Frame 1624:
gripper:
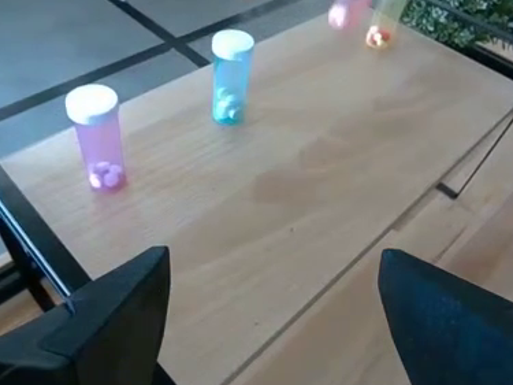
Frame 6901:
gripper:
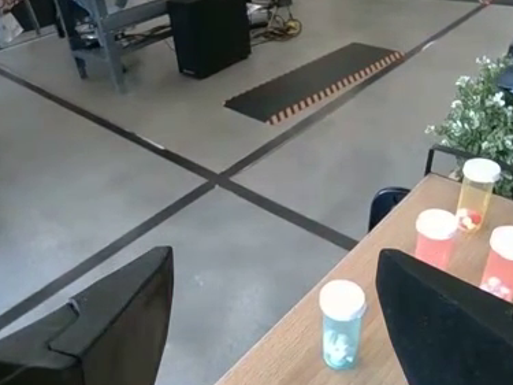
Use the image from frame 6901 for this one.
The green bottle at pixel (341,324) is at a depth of 27.0 centimetres.
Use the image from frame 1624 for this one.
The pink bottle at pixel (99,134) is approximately 2.2 centimetres in width.
